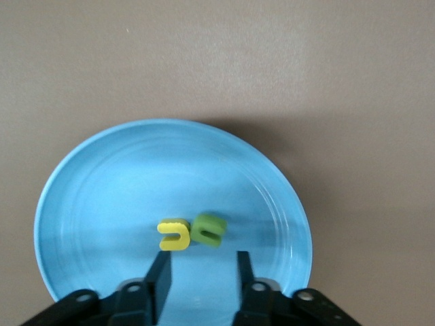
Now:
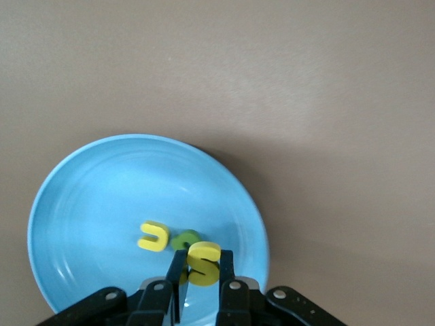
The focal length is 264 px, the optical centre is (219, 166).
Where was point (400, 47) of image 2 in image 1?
out of view
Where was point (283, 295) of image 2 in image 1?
on the gripper
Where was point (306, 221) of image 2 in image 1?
[339, 169]
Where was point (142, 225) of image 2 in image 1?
[158, 226]
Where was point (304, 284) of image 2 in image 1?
[355, 240]
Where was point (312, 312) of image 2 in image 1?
on the gripper
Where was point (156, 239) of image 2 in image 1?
[178, 237]
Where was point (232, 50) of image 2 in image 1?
out of view
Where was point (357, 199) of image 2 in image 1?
[391, 128]
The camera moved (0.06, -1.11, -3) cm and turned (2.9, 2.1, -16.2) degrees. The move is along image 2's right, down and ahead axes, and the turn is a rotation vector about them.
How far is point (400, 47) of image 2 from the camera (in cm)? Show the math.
Same point in image 1: out of view, so can't triangulate
Depth ≈ 19.4 cm
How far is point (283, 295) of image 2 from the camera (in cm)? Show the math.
Same point in image 1: it moves with the camera, so can't triangulate
Depth ≈ 10.7 cm
